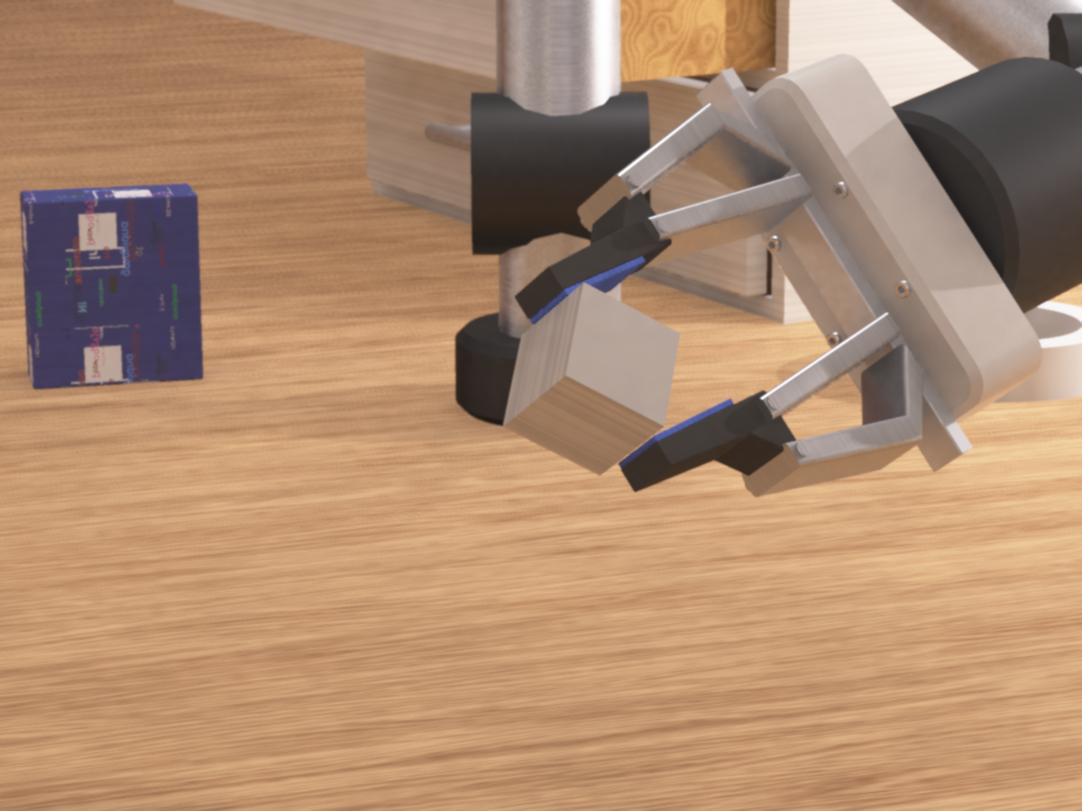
### How much more distant than the block at pixel (x=592, y=379) is the box at pixel (x=112, y=285) (feet)?
The offset in depth of the box at pixel (x=112, y=285) relative to the block at pixel (x=592, y=379) is 1.8 feet.

### Distance, the block at pixel (x=592, y=379) to the box at pixel (x=112, y=285) (feet)?
The block at pixel (x=592, y=379) and the box at pixel (x=112, y=285) are 1.9 feet apart.

### what is distance between the surface at (x=866, y=736) and the surface at (x=306, y=29)
Use feet.
The surface at (x=866, y=736) and the surface at (x=306, y=29) sit about 2.4 feet from each other.

### what is distance between the surface at (x=492, y=95) and the surface at (x=700, y=16)
Use feet.
distance from the surface at (x=492, y=95) to the surface at (x=700, y=16) is roughly 0.6 feet

### whats closer to the camera the surface at (x=492, y=95) or the surface at (x=240, y=664)
For the surface at (x=492, y=95) versus the surface at (x=240, y=664), closer to the camera is the surface at (x=240, y=664).

### Is the distance from the camera to the surface at (x=306, y=29) smaller than the distance from the camera to the surface at (x=866, y=736)? Write 1 for yes and 0 for no.
0

